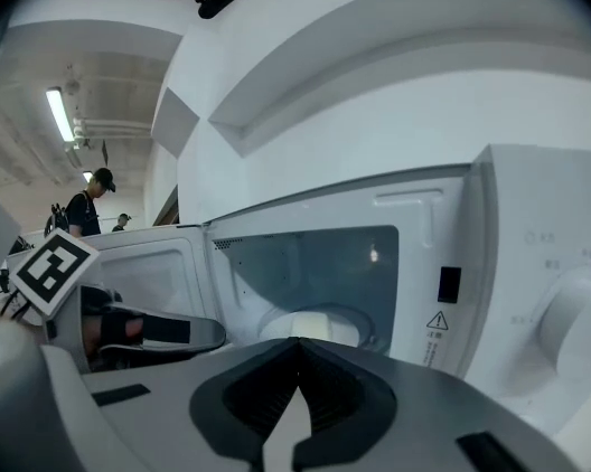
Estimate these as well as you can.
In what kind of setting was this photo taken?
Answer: An indoor room with white walls.
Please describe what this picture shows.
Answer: A wide-angle view from a gripper shows an open white microwave with a pale object inside, another device bearing a black-and-white square marker at the left, and people in dark clothing in the background.
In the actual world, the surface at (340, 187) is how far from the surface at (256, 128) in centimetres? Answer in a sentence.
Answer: Measured point to point, the surface at (340, 187) and the surface at (256, 128) are 67.6 cm apart.
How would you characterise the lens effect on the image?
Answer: Strong wide-angle distortion.
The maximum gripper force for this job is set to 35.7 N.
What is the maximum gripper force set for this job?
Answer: The maximum gripper force is set to 35.7 N.
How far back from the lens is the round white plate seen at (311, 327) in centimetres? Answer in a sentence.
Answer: The round white plate seen at (311, 327) is at a depth of 21.4 cm.
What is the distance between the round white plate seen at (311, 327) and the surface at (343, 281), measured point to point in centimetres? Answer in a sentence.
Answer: The distance separating the round white plate seen at (311, 327) and the surface at (343, 281) is roughly 18.7 cm.
